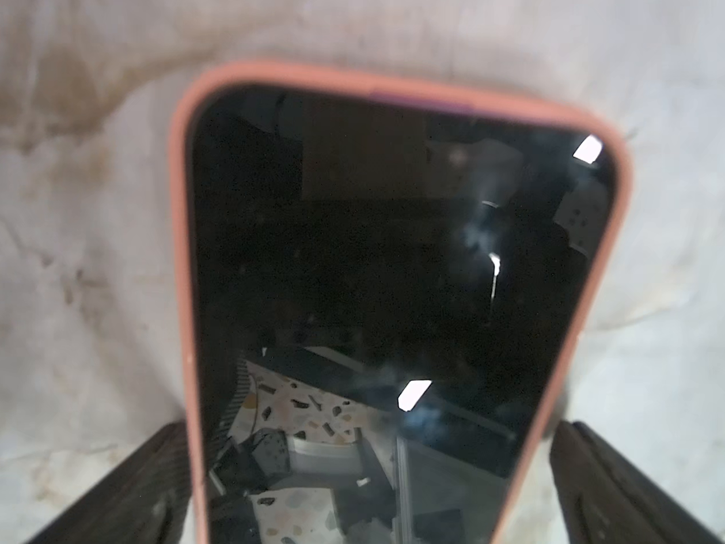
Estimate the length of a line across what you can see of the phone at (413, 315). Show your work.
True span ≈ 8.4 cm
Endpoints: (180, 315), (583, 315)
Span in the image = 583 − 180 = 403 px
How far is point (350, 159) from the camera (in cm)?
7.0
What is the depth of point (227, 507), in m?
0.10
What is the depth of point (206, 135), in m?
0.07
